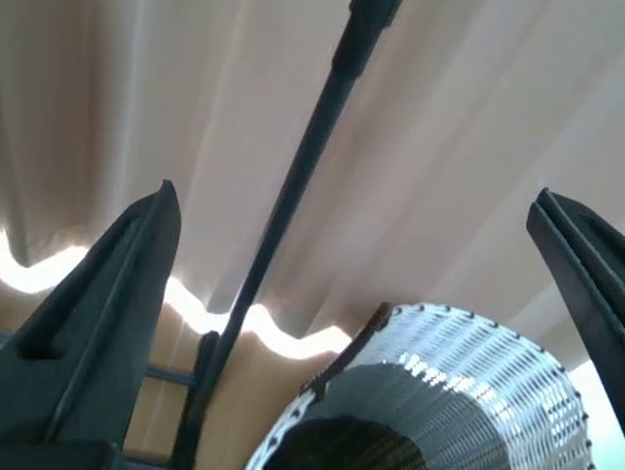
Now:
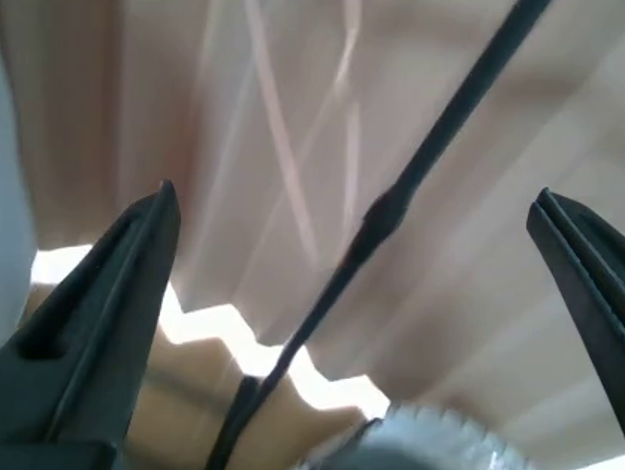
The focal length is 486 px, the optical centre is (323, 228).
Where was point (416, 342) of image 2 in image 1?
[390, 263]
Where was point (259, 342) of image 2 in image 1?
[208, 309]
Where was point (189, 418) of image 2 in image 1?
[139, 403]
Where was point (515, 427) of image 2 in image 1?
hidden
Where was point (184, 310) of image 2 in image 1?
hidden
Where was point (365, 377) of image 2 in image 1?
[332, 328]
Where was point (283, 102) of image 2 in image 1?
out of view
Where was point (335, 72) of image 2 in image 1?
out of view
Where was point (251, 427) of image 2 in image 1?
[218, 399]
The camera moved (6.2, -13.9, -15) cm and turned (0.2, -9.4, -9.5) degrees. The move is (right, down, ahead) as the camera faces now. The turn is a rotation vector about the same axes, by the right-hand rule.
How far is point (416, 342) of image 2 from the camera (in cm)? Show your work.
Same point in image 1: (390, 263)
Lens distortion: small
Without the rotation = (390, 263) rotated by (-0.2, 9.4, 9.5) degrees = (466, 284)
Parallax in y = 284 - 342 = -58 px
Pixels from centre = 284 - 228 = 56 px
Depth = (focal length · move down - pixels from centre · move ahead) / parallax = (486 · (-13.9) - 56 · (-15)) / (-58) = (-6755.4 - (-840)) / (-58) = -5915.4 / (-58) = 102.0 cm
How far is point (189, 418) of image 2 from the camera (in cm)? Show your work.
Same point in image 1: (139, 403)
Lens distortion: small
Without the rotation = (139, 403) rotated by (-0.2, 9.4, 9.5) degrees = (200, 371)
Parallax in y = 371 - 418 = -47 px
Pixels from centre = 371 - 228 = 143 px
Depth = (focal length · move down - pixels from centre · move ahead) / parallax = (486 · (-13.9) - 143 · (-15)) / (-47) = (-6755.4 - (-2145)) / (-47) = -4610.4 / (-47) = 98.1 cm
